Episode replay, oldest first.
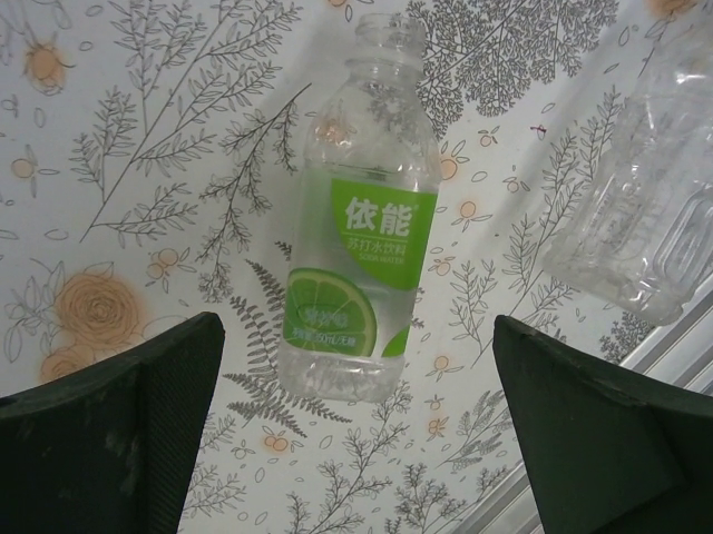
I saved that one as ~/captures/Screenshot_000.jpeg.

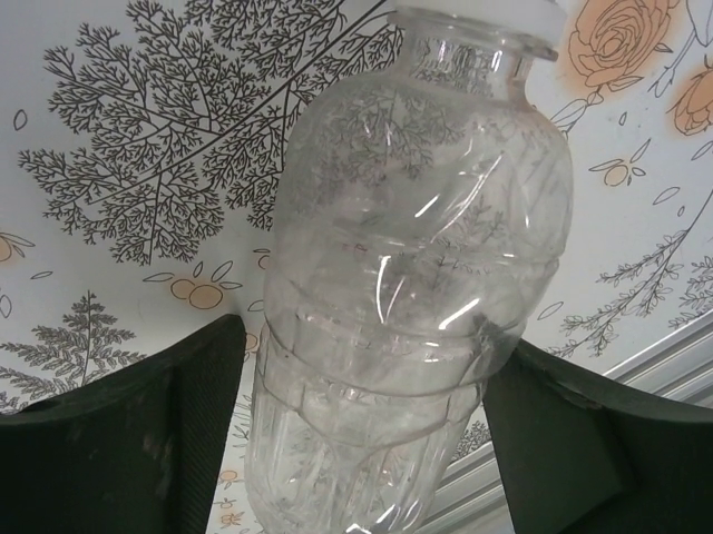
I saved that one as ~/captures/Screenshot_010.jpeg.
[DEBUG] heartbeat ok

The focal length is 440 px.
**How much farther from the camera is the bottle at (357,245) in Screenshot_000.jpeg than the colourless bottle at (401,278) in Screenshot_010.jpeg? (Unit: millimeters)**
74 mm.

